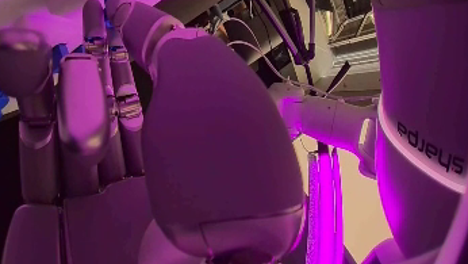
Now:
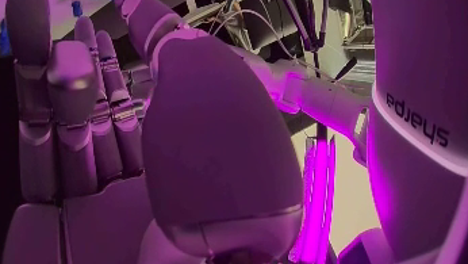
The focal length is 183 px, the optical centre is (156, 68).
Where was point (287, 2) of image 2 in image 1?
[271, 17]
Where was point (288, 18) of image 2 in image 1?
[273, 31]
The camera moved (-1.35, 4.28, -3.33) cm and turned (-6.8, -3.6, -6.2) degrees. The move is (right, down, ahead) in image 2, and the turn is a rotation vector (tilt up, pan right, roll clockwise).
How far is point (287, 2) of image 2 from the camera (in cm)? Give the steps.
In image 1: (271, 17)
Lens distortion: too large to triangulate
Estimated depth ≈ 55.6 cm
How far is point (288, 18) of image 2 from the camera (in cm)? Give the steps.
In image 1: (273, 31)
Lens distortion: too large to triangulate
Estimated depth ≈ 125.0 cm
